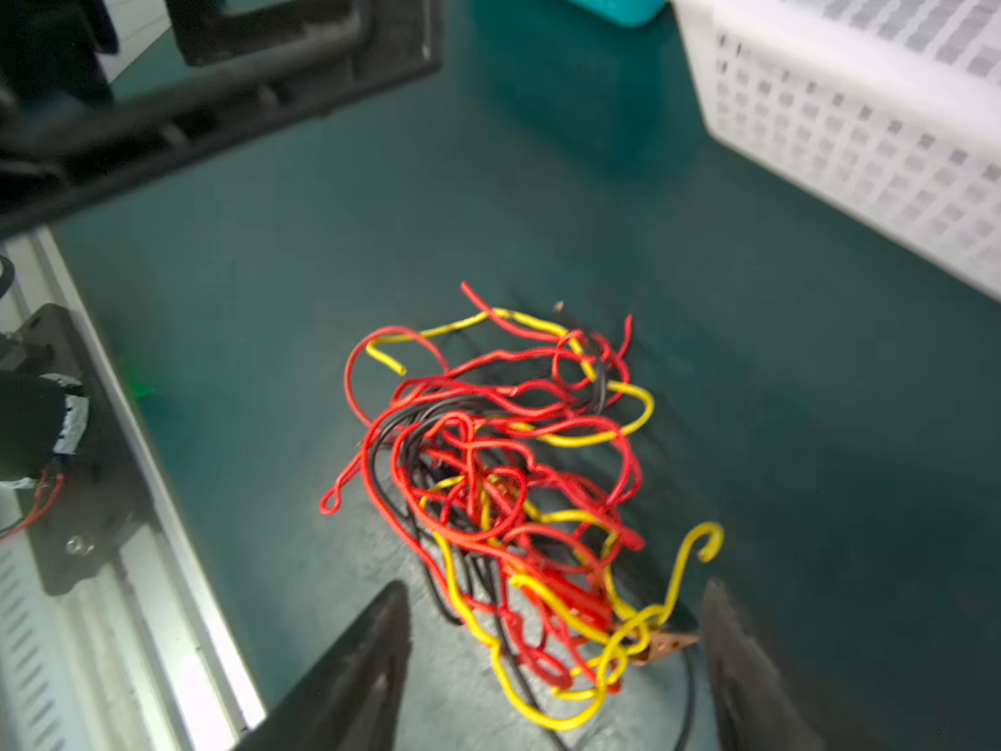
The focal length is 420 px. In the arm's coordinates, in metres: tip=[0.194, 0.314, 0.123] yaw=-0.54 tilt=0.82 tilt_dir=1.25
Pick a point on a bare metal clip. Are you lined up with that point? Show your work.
Bare metal clip: at (662, 643)
Where the gripper would land if it went straight down: (598, 564)
Gap right in the image ≈ 0.023 m
Gap up in the image ≈ -0.029 m
Image right, in the arm's axes = (cos(yaw), sin(yaw)) = (cos(-0.54), sin(-0.54)) = (0.858, -0.514)
Image up, in the arm's axes = (-sin(yaw), cos(yaw)) = (0.514, 0.858)
Move = gap right × image right + gap up × image up = 0.023 × (0.858, -0.514) + (-0.029) × (0.514, 0.858) = (0.005, -0.037) m
New position = tip + move = (0.194, 0.314) + (0.005, -0.037) = (0.199, 0.277) m
Length of the move = √(0.005² + (-0.037)²) = 0.037 m
Lined up (within 0.02 m)? 0.037 ≥ 0.02, so no
